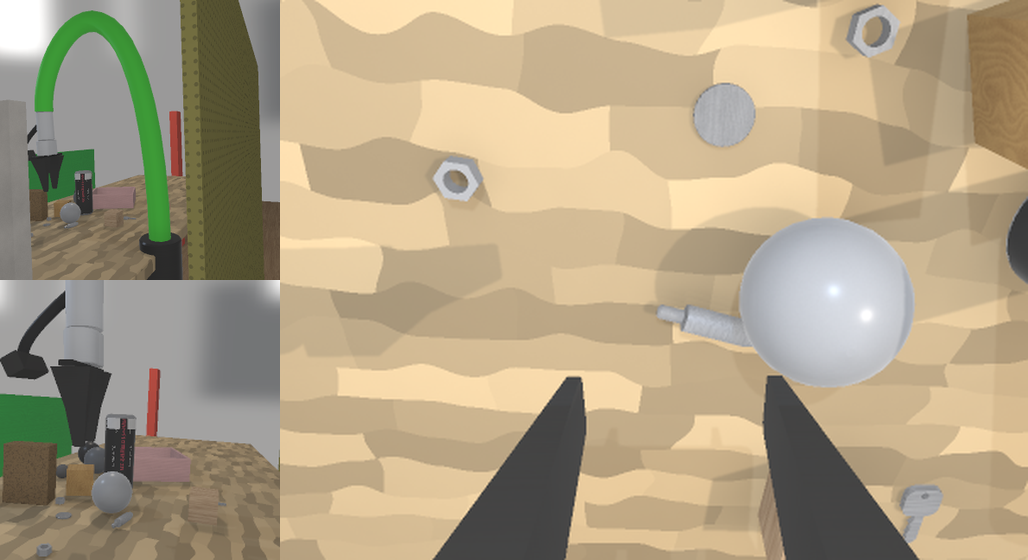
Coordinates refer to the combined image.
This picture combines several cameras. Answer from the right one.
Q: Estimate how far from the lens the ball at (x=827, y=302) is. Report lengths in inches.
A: 6.0 in.
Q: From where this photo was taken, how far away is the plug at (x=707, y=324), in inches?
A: 8.1 in.
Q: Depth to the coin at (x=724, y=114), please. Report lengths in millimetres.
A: 174 mm.
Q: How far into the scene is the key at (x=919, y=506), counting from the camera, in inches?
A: 10.5 in.
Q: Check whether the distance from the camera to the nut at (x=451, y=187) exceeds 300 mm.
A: No.
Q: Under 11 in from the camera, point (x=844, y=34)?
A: Yes.
